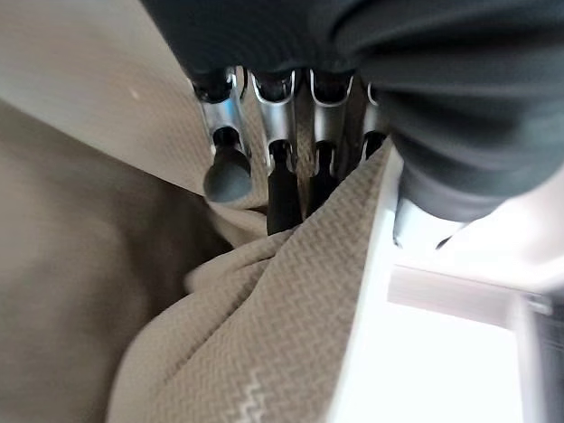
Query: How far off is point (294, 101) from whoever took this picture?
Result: I'd estimate 10.9 cm.
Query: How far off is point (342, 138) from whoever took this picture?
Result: I'd estimate 11.4 cm.
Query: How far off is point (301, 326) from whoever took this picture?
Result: I'd estimate 7.0 cm.
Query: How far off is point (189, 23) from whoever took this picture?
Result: I'd estimate 6.3 cm.
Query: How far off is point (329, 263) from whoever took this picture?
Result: I'd estimate 7.7 cm.
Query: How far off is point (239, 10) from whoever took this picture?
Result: I'd estimate 5.7 cm.
